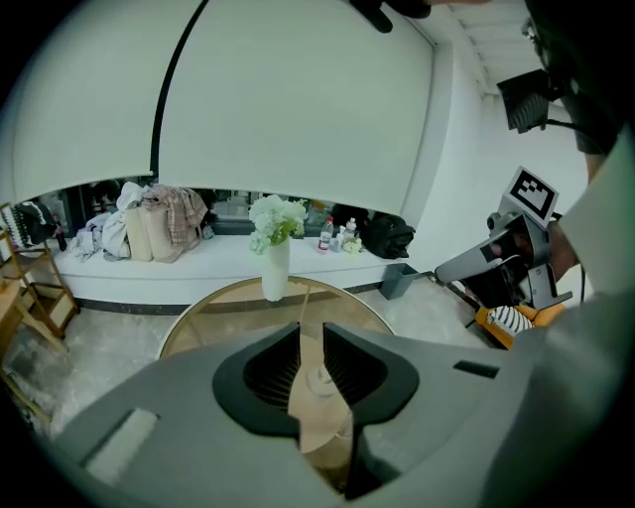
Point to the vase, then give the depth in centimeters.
(273, 271), 37 centimetres
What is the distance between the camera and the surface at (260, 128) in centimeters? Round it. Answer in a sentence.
From the viewpoint of this photo, the surface at (260, 128) is 58 centimetres away.
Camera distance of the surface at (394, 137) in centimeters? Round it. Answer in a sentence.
The surface at (394, 137) is at a depth of 83 centimetres.
